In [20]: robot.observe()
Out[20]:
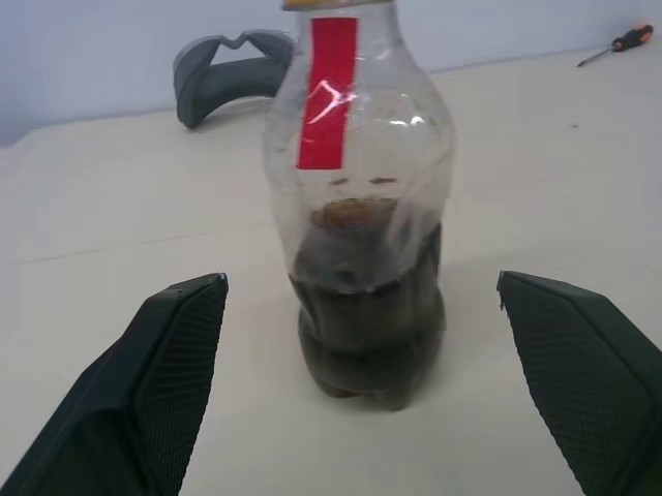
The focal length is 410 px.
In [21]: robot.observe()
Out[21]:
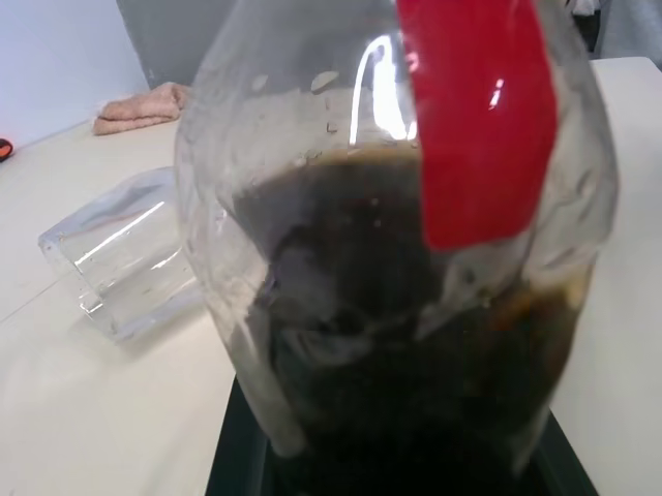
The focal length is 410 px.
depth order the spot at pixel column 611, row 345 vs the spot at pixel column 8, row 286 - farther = the spot at pixel column 8, row 286
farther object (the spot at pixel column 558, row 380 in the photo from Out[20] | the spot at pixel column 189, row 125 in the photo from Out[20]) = the spot at pixel column 189, row 125 in the photo from Out[20]
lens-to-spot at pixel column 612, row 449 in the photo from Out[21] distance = 12.9 centimeters
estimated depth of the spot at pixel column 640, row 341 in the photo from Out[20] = 6.4 centimeters
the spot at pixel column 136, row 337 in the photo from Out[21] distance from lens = 20.8 centimeters
